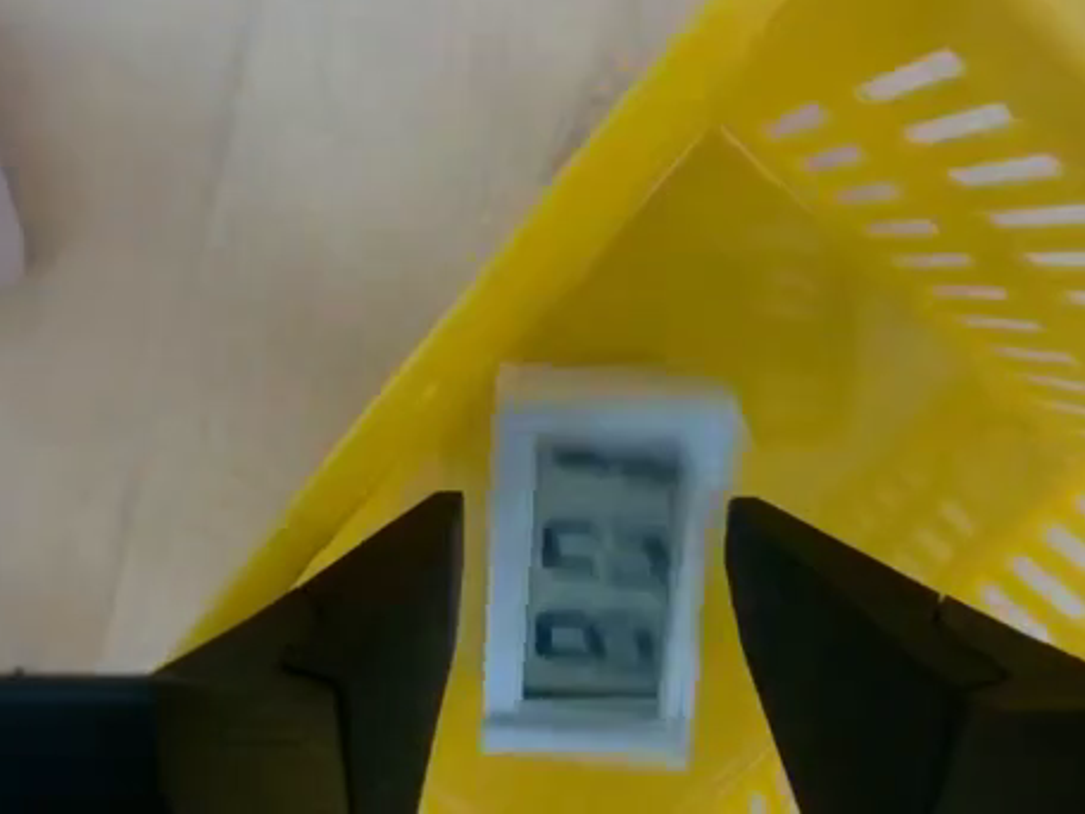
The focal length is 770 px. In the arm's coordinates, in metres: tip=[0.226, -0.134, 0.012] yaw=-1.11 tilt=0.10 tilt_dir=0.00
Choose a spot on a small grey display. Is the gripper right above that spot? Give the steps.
Small grey display: at (600, 562)
Going straight down, the gripper lands at: (592, 527)
Gap right in the picture ≈ 0.000 m
Gap up in the picture ≈ 0.000 m
Picture right, in the arm's axes = (cos(yaw), sin(yaw)) = (cos(-1.11), sin(-1.11)) = (0.445, -0.896)
Picture up, in the arm's axes = (-sin(yaw), cos(yaw)) = (0.896, 0.445)
Move = gap right · picture right + gap up · picture up = 0.000 · (0.445, -0.896) + 0.000 · (0.896, 0.445) = (0.000, 0.000) m
New position = tip + move = (0.226, -0.134) + (0.000, 0.000) = (0.226, -0.134) m
Length of the move = √(0.000² + 0.000²) = 0.000 m
Lined up (within 0.02 m)? 0.000 < 0.02, so yes
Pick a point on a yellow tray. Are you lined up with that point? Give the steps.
Yellow tray: at (991, 315)
Going straight down, the gripper lands at: (592, 527)
Gap right in the picture ≈ 0.056 m
Gap up in the picture ≈ 0.030 m
Picture right, in the arm's axes = (cos(yaw), sin(yaw)) = (cos(-1.11), sin(-1.11)) = (0.445, -0.896)
Picture up, in the arm's axes = (-sin(yaw), cos(yaw)) = (0.896, 0.445)
Move = gap right · picture right + gap up · picture up = 0.056 · (0.445, -0.896) + 0.030 · (0.896, 0.445) = (0.052, -0.037) m
New position = tip + move = (0.226, -0.134) + (0.052, -0.037) = (0.278, -0.171) m
Length of the move = √(0.052² + (-0.037)²) = 0.064 m
Lined up (within 0.02 m)? 0.064 ≥ 0.02, so no
